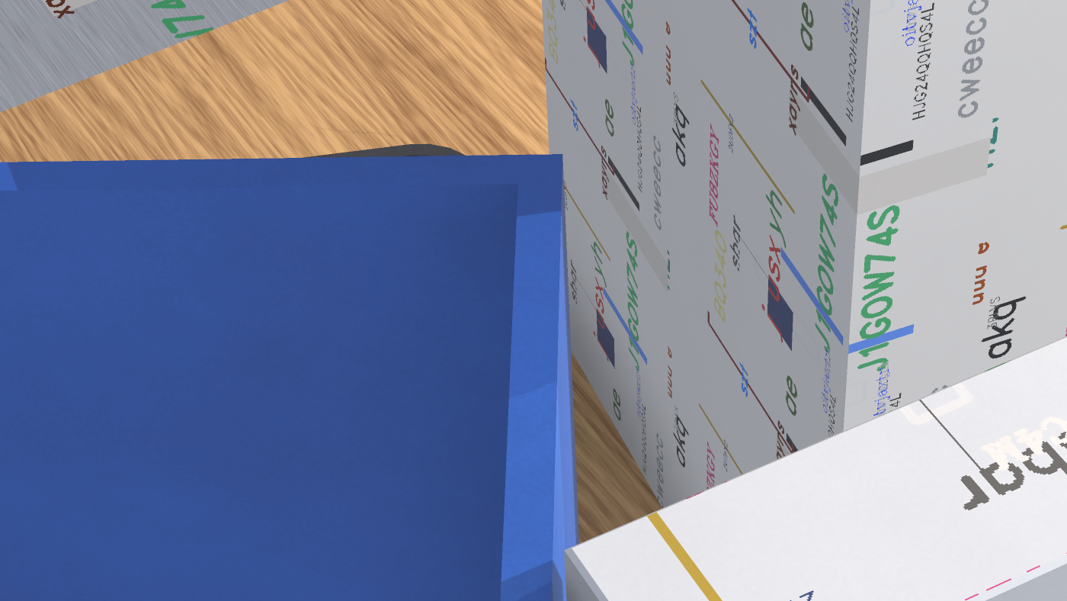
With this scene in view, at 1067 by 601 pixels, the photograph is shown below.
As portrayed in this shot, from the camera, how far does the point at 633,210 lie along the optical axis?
0.549m

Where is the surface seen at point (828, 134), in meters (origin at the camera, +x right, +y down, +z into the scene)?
(0.049, -0.027, 0.431)

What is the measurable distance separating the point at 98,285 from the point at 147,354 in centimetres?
1.8

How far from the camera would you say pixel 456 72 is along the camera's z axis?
28.04 inches

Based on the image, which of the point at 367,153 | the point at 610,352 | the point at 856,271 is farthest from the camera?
the point at 367,153

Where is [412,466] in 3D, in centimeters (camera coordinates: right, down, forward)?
(-2.2, 3.0, 47.3)

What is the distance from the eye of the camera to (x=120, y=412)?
465 millimetres

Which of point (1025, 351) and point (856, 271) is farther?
point (1025, 351)

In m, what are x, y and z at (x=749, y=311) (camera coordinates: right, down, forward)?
(0.041, 0.002, 0.496)

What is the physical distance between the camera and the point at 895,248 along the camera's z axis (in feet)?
1.438

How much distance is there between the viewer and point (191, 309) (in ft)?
1.463

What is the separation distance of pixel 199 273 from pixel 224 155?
25.5 centimetres

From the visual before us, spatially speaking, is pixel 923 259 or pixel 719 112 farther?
pixel 719 112

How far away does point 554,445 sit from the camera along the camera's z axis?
0.383 metres

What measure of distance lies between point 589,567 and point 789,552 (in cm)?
2.8

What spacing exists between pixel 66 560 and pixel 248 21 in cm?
27.0

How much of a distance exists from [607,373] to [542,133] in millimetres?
106

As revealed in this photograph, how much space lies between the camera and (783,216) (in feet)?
1.519

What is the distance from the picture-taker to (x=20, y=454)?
1.552 feet

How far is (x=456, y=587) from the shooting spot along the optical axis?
497 millimetres

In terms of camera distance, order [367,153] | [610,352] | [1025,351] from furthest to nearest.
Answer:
[367,153], [610,352], [1025,351]

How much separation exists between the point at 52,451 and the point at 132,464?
0.015 m

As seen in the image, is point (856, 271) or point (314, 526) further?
point (314, 526)
